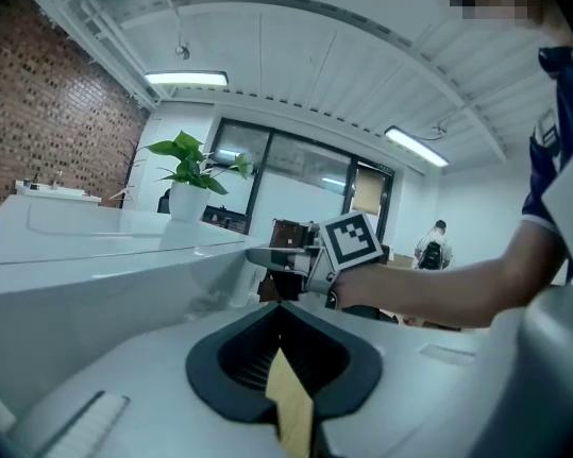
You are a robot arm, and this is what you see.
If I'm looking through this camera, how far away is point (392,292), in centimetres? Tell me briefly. Roughly 18cm from the viewpoint.
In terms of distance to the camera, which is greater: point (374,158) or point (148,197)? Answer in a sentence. Point (374,158) lies farther out.
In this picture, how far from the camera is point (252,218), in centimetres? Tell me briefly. Somewhere near 264cm.
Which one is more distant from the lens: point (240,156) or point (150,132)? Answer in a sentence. It's point (150,132).
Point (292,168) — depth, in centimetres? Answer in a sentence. I'd estimate 267cm.
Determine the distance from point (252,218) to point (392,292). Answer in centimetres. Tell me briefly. Approximately 258cm.
